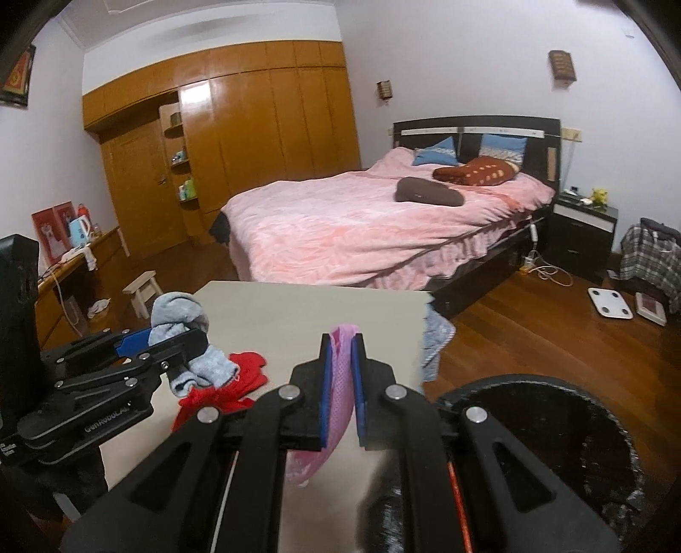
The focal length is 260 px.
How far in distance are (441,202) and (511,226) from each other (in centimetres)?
51.5

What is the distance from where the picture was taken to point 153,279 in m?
1.636

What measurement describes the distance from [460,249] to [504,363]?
0.508 metres

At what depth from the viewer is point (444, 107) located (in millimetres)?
1997

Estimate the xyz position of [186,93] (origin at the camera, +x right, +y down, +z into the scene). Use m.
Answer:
(-1.810, -2.162, 2.045)

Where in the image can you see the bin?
(553, 426)

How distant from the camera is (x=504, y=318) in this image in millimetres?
1063

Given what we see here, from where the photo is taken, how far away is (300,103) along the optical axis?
9.167ft

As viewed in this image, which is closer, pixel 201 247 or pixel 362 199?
pixel 362 199

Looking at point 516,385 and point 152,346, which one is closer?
point 152,346

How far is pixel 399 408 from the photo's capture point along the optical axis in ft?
0.239

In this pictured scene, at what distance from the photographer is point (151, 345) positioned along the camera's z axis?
0.432 feet

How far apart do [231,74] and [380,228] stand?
3030 millimetres

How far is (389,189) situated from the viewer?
141.7 centimetres

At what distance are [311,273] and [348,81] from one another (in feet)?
11.637

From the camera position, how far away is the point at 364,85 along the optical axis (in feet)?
9.045

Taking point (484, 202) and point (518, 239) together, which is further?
point (518, 239)

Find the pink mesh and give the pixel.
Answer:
[336,409]

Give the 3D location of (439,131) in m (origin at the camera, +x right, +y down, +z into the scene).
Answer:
(0.953, -1.448, 2.134)
